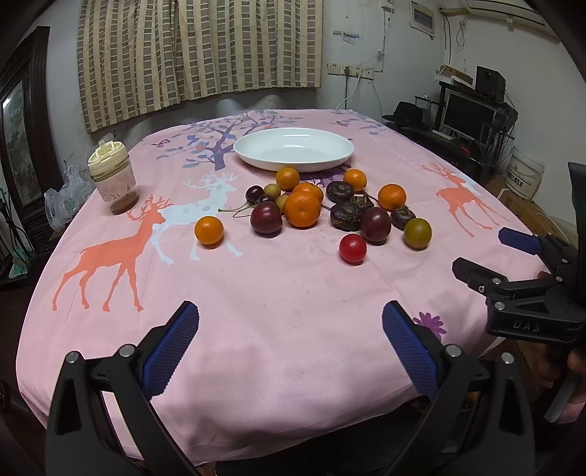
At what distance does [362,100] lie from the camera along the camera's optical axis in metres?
1.253

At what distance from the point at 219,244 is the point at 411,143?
60.2 cm

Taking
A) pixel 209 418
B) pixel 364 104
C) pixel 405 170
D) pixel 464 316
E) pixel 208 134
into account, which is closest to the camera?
pixel 209 418

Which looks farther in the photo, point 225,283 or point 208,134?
point 208,134

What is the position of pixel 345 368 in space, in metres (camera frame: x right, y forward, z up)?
(0.041, 0.144, -0.093)

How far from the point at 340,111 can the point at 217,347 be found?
0.992m

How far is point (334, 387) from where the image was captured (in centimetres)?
13.3

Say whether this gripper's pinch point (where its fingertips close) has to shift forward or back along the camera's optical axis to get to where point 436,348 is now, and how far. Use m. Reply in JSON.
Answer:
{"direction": "back", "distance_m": 0.065}

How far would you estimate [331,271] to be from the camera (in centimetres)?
23.3

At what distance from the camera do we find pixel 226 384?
13.6 centimetres

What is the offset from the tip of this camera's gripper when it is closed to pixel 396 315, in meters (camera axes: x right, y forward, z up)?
(0.050, -0.037, 0.000)

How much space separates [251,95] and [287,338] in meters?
1.332

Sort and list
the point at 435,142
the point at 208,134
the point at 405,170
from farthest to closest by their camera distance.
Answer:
the point at 435,142, the point at 208,134, the point at 405,170

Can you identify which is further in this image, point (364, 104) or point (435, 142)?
point (364, 104)

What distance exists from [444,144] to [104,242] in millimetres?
1408

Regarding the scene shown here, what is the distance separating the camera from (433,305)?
0.175m

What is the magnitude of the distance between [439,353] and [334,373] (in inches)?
3.87

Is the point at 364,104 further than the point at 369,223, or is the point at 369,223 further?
the point at 364,104

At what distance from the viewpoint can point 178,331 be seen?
86 mm

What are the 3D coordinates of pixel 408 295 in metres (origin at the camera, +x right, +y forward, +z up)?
(0.112, 0.188, -0.051)

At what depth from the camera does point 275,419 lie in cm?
12.0

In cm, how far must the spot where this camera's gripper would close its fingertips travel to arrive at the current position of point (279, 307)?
7.2

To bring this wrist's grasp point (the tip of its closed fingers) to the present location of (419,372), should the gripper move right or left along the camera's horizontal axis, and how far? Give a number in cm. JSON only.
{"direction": "right", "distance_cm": 5.0}

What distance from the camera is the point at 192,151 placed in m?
0.518

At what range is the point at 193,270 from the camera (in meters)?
0.234

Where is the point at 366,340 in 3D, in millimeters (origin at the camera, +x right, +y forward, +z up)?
(61, 159, -79)

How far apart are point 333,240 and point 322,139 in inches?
14.04
